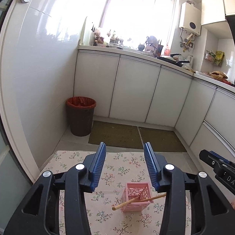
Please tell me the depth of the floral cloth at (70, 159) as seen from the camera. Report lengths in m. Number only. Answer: 0.447
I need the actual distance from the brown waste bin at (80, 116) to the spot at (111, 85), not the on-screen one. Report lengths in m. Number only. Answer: 0.411
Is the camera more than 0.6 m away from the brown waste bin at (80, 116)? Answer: Yes.
